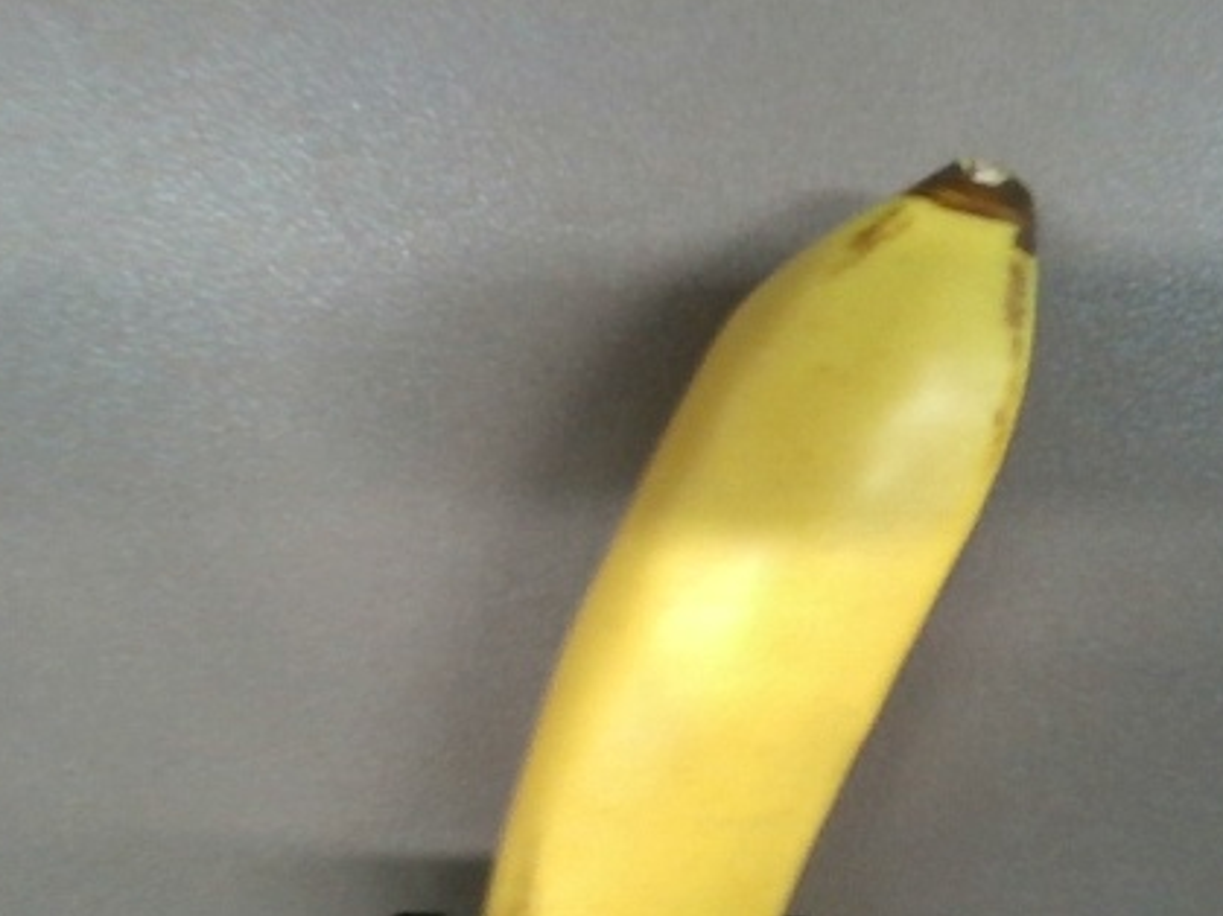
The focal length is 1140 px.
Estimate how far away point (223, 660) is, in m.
0.16
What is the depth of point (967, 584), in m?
0.16
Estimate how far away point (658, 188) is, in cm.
14.5
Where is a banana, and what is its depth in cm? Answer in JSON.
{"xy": [809, 497], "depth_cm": 11.9}
